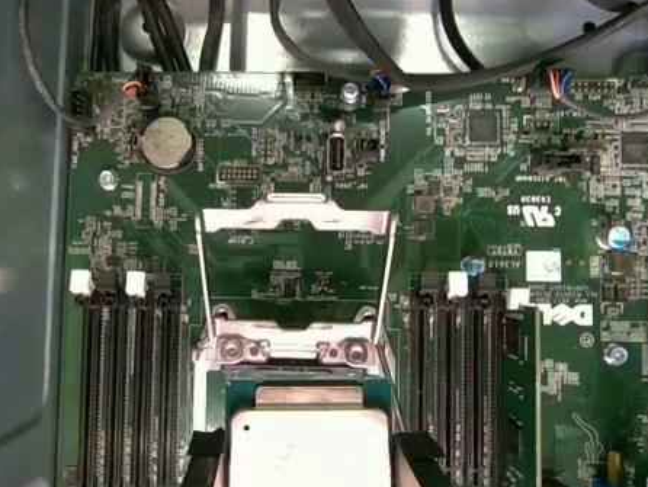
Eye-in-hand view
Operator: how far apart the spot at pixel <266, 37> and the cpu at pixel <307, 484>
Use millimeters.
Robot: 176 mm
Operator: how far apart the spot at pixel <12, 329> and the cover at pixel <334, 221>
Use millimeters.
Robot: 120 mm
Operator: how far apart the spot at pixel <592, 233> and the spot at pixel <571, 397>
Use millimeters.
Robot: 62 mm
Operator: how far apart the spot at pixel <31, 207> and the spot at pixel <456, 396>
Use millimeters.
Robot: 169 mm
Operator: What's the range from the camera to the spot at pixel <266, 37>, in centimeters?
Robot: 24.0 cm
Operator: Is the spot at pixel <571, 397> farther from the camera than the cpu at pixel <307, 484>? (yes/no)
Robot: Yes
